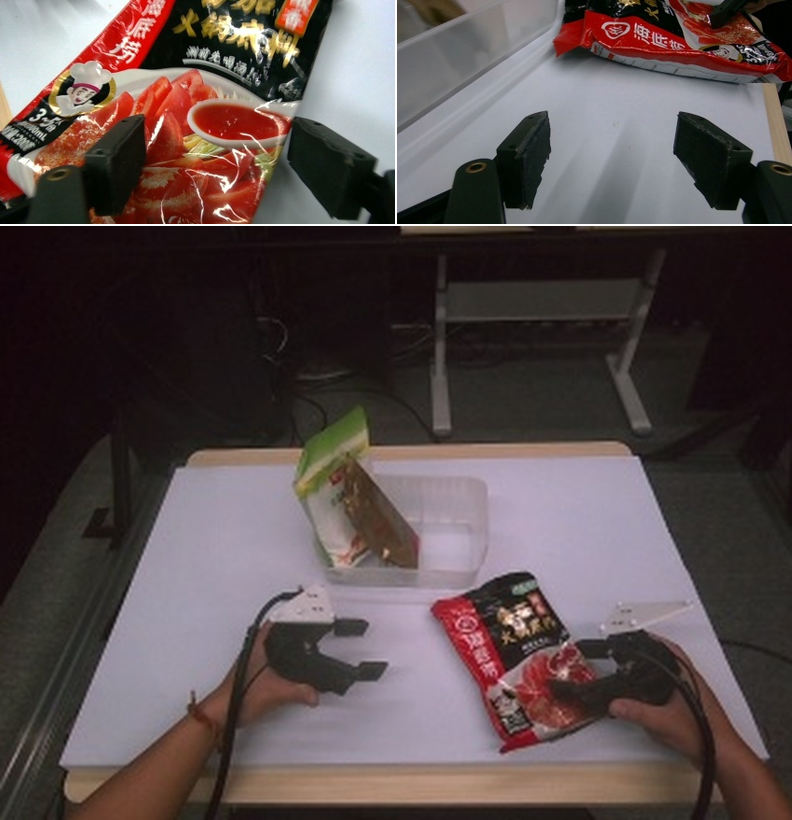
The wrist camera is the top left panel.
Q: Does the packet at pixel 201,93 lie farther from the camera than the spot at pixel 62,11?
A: no
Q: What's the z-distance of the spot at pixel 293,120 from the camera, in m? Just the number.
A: 0.099
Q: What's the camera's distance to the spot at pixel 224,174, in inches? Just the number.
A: 3.6
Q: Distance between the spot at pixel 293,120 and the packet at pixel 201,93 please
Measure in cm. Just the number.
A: 5.0
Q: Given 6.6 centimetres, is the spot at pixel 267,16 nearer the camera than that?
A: no
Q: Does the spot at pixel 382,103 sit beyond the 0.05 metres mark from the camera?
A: yes
